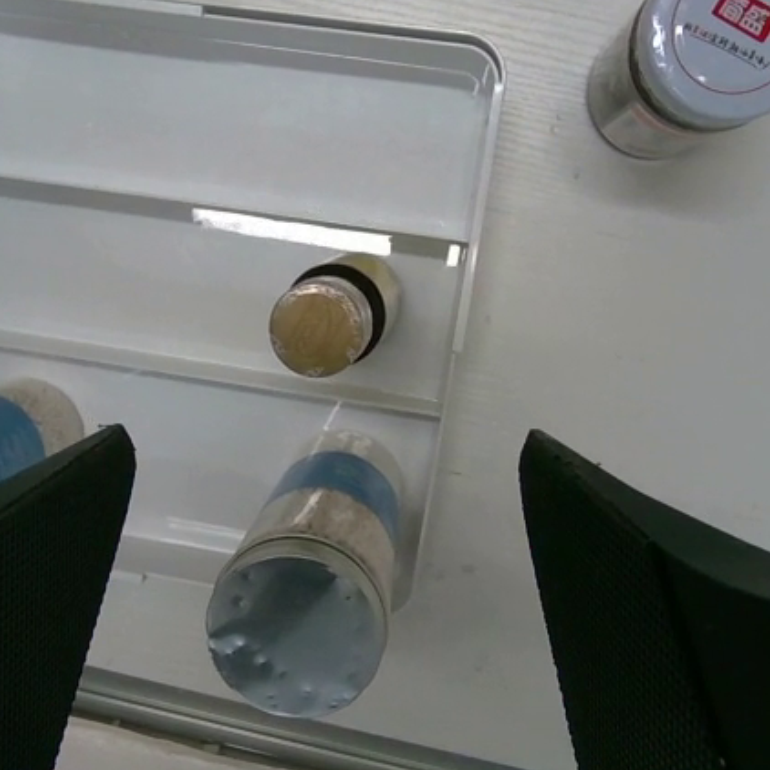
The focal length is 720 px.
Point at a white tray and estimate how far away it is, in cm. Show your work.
Position in the image: (128, 165)
Edges: (144, 572), (209, 8)
Apparent size = √((209 − 144)² + (572 − 8)²) = 568 px
Physical size ≈ 27.1 cm
Distance from the camera = focal length × physical size / apparent size = 720 × 27.1 / 568 = 34.4 cm
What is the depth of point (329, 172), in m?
0.346
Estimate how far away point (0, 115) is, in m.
0.356
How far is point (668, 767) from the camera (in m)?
0.081
